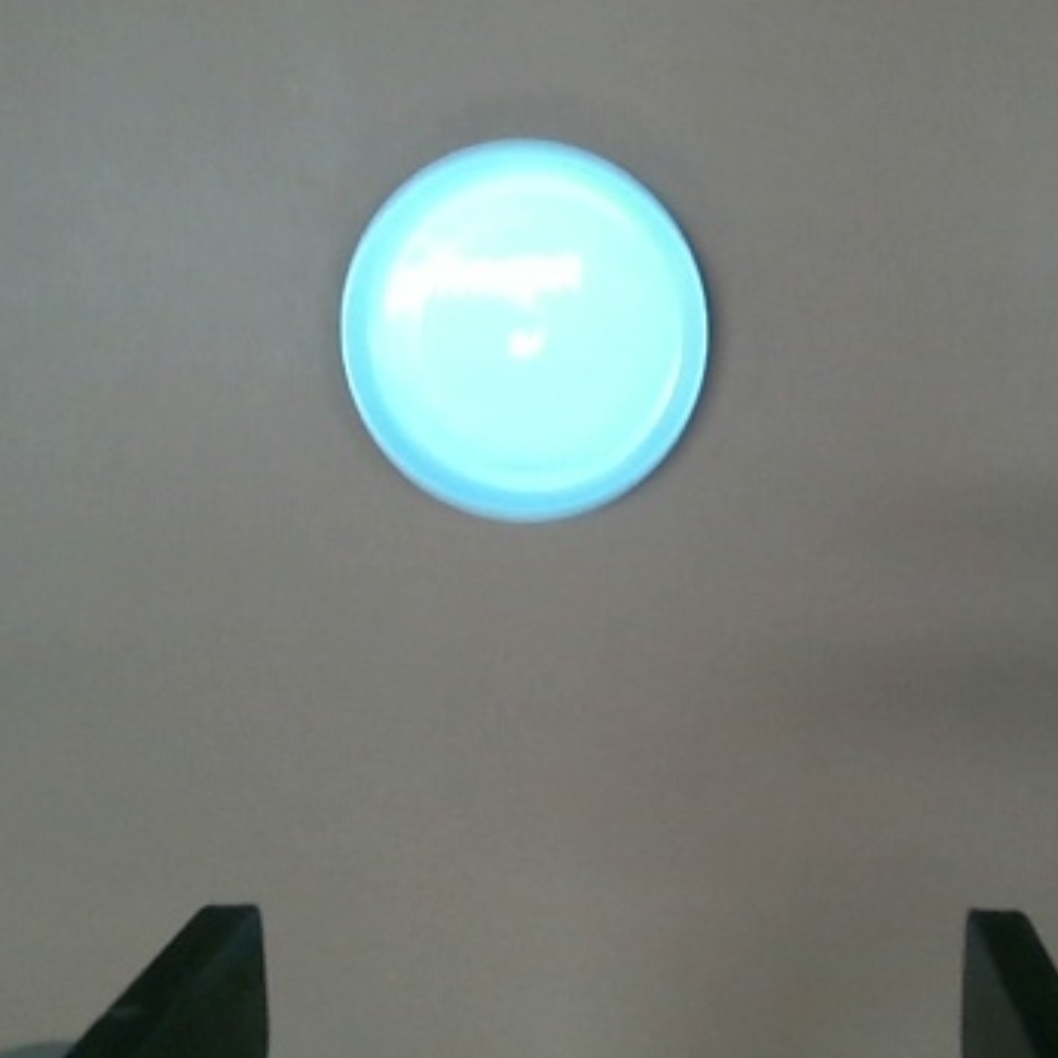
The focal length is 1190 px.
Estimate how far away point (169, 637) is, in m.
0.639
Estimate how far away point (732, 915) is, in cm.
65.6
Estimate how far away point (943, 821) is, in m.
0.647
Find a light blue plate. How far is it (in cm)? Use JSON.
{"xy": [527, 301], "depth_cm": 60.5}
